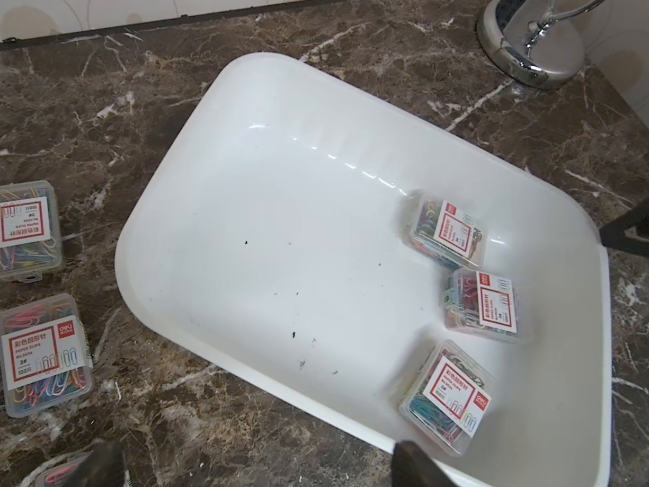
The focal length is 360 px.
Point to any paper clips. (480, 304)
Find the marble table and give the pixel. (81, 108)
